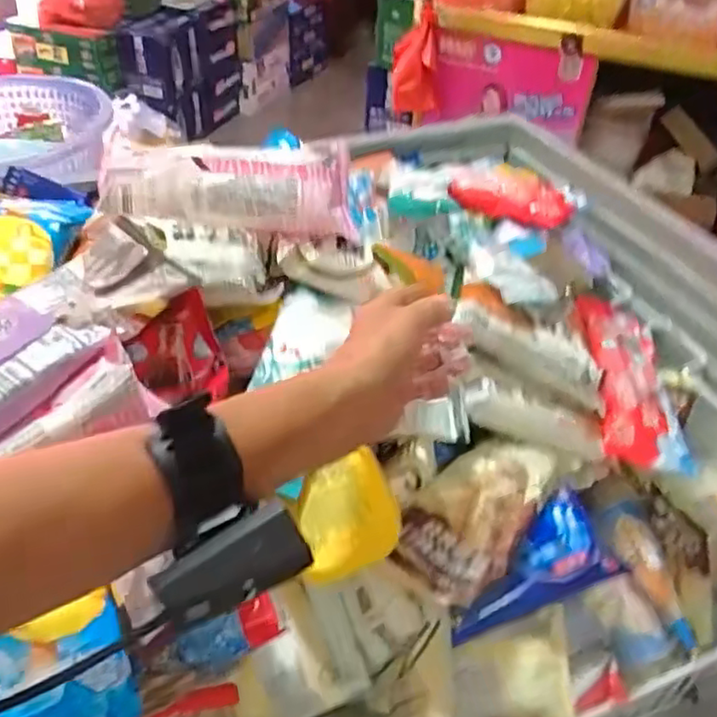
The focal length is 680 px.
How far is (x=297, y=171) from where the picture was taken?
19.92 inches

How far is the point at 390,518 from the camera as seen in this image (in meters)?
0.428

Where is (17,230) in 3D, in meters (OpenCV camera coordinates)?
(-0.229, -0.086, 0.456)

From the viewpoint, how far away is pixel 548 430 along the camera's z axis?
54.3 cm

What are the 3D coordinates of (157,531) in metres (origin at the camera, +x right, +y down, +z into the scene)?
(-0.091, 0.078, 0.307)

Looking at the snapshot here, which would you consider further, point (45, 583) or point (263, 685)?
point (263, 685)

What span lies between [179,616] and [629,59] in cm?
182.7

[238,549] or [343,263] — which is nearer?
[238,549]

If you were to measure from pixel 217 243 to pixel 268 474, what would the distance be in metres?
0.216

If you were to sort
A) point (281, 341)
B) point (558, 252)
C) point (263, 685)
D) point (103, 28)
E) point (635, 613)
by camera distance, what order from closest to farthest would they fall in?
1. point (263, 685)
2. point (281, 341)
3. point (635, 613)
4. point (558, 252)
5. point (103, 28)

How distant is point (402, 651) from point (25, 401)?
0.277 meters

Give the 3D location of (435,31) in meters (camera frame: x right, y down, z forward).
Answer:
(0.208, -0.884, 1.836)

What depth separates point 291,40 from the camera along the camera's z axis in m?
2.673

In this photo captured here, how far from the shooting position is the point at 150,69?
2182 mm

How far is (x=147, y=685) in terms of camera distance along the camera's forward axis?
393mm

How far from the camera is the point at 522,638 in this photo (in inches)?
19.05

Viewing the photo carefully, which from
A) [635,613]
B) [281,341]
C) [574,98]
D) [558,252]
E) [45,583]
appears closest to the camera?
[45,583]

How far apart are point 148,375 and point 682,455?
415 mm

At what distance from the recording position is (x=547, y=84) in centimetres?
176.7

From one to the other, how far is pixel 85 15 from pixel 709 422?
2412 millimetres

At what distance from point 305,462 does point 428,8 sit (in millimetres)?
1796

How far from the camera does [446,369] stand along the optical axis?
0.436 m

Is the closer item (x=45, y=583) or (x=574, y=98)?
(x=45, y=583)
